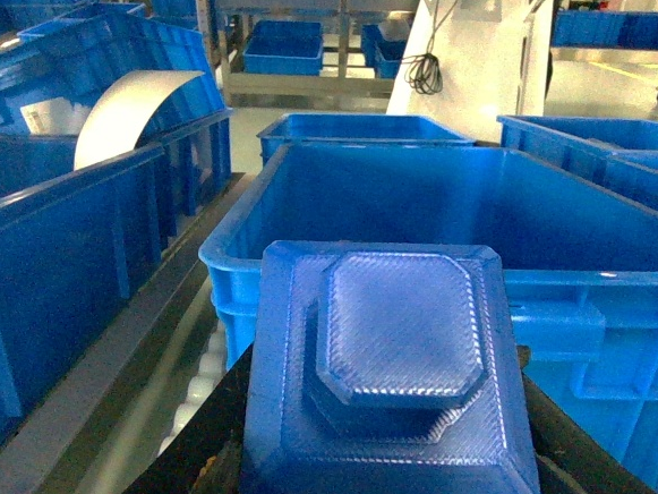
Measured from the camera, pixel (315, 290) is 0.07 m away.
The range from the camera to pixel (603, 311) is 0.24 m.
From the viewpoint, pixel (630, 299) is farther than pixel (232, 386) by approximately 0.16 m.
